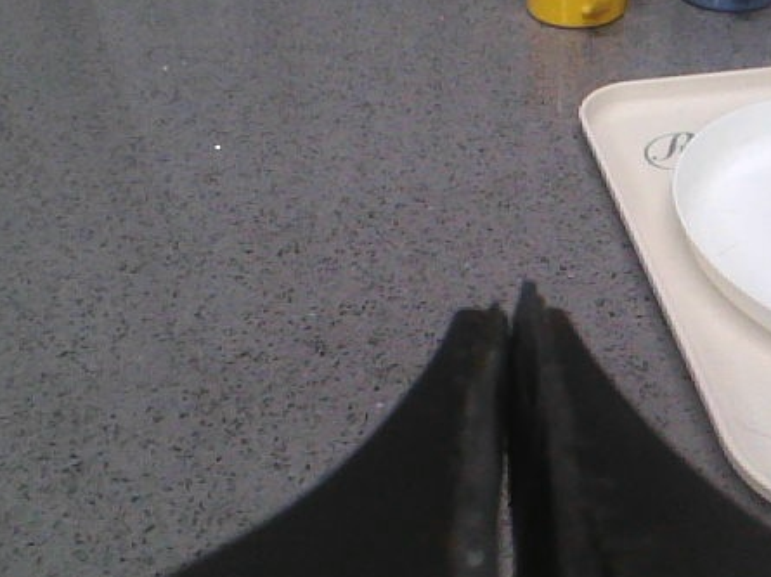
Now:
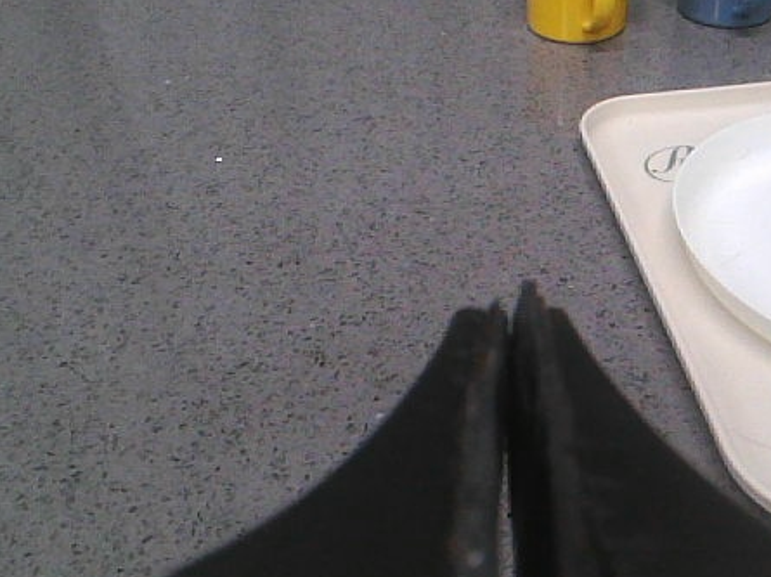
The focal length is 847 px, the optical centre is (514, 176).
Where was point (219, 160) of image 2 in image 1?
[217, 147]
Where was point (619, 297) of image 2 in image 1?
[619, 286]
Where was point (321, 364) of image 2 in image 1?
[321, 354]
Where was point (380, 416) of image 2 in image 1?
[380, 408]
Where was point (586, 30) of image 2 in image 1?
[585, 14]
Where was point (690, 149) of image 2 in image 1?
[690, 136]
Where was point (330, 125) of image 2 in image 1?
[328, 112]
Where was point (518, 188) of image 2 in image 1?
[518, 175]
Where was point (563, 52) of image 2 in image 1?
[563, 37]
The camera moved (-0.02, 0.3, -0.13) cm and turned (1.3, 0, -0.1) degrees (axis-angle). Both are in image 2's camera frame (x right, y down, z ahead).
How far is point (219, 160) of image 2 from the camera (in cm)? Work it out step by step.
Same point in image 1: (217, 147)
Lens distortion: small
Without the rotation = (217, 147) rotated by (-1.3, 0, 0.1) degrees = (217, 166)
Parallax in y = 166 - 160 = 6 px, too small to triangulate
Estimated depth ≈ 45.1 cm
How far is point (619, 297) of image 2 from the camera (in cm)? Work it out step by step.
Same point in image 1: (619, 286)
Lens distortion: small
Without the rotation = (619, 286) rotated by (-1.3, 0, 0.1) degrees = (619, 306)
Parallax in y = 306 - 297 = 9 px, too small to triangulate
Estimated depth ≈ 35.7 cm
